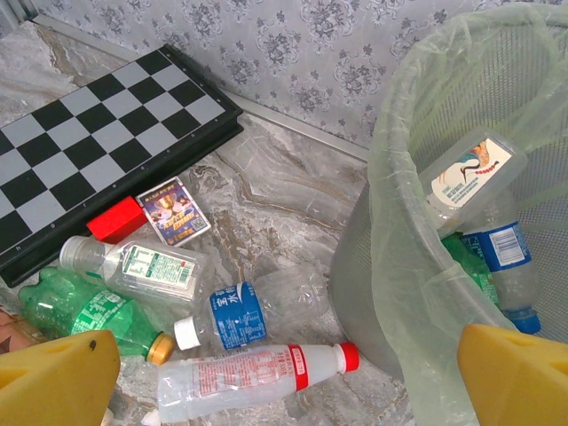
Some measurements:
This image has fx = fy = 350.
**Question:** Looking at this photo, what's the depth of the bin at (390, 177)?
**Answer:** 17.4 cm.

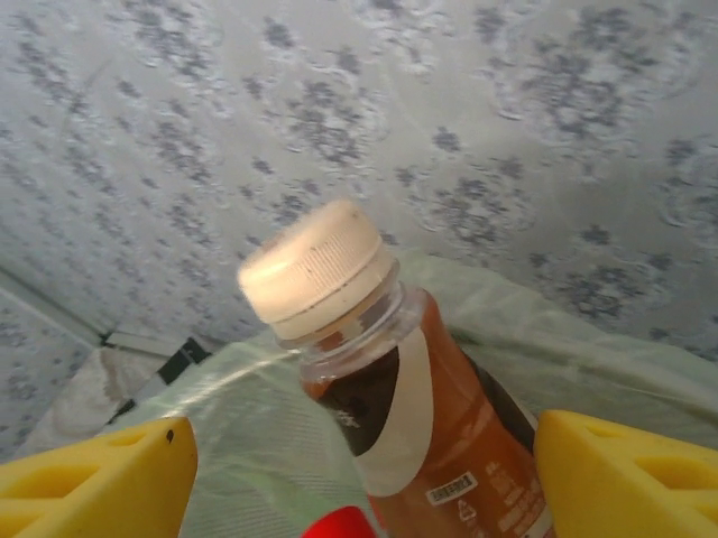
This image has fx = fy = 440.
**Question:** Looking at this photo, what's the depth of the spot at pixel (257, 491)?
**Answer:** 17.1 cm.

